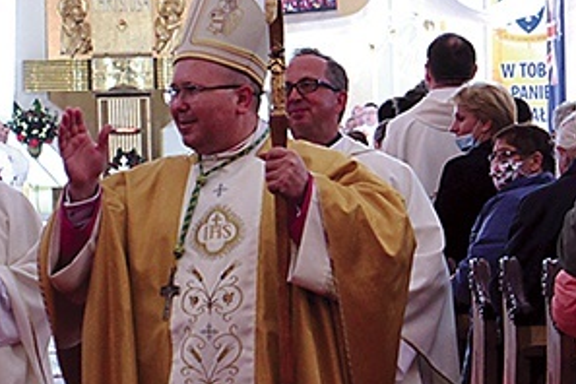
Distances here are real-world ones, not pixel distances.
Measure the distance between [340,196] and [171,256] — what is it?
1.33ft

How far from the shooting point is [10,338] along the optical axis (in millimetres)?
4806

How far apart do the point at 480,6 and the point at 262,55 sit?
42.9 feet

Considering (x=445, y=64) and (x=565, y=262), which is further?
(x=445, y=64)

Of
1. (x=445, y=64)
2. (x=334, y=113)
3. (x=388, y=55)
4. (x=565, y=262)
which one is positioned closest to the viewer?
(x=565, y=262)

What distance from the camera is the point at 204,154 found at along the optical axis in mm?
3845

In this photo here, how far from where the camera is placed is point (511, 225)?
4.90 metres

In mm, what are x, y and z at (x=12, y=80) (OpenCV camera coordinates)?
(-3146, -1275, 20503)

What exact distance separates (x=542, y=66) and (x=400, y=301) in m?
12.0

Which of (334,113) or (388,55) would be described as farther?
(388,55)

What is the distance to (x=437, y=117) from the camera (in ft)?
22.2

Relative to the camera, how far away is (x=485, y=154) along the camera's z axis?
5.70 meters

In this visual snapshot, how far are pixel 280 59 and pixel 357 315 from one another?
561mm

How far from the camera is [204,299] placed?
376 centimetres

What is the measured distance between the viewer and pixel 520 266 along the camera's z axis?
4414mm

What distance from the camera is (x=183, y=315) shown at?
12.3ft

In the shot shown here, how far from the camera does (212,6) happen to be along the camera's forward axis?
3.72 meters

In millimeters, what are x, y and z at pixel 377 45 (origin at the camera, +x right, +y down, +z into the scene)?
(947, -1554, 18932)

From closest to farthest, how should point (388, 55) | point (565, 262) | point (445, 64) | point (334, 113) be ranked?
point (565, 262) → point (334, 113) → point (445, 64) → point (388, 55)

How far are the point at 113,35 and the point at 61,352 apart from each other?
18185mm

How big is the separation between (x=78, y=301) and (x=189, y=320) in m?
0.24

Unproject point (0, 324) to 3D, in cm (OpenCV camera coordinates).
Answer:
(-76, 35, 478)
